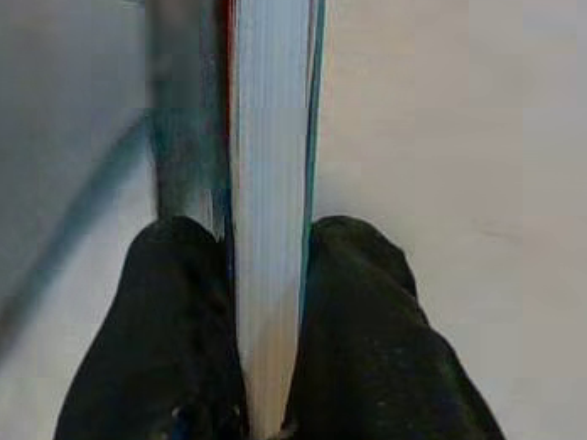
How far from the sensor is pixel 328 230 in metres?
0.08

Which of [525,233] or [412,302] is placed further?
[525,233]

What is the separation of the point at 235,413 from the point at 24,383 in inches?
10.38

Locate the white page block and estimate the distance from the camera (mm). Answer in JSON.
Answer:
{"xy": [275, 71], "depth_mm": 71}

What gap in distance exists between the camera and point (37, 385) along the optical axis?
0.970 ft

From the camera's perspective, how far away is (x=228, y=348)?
2.74 inches

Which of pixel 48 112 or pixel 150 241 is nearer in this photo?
pixel 150 241

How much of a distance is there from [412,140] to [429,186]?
3.7cm

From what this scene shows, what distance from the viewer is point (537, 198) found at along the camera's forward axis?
338 mm

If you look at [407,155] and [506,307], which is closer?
[506,307]

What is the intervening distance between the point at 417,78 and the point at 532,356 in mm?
194

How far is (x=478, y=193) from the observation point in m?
0.34

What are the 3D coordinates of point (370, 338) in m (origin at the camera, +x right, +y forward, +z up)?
(0.007, 0.068, -0.011)

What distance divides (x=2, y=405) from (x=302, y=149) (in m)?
0.27

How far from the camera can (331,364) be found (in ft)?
0.23

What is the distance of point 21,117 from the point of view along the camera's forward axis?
0.30 meters

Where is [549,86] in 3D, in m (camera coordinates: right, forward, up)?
(0.140, 0.398, 0.074)

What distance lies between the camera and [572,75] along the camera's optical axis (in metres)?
0.40
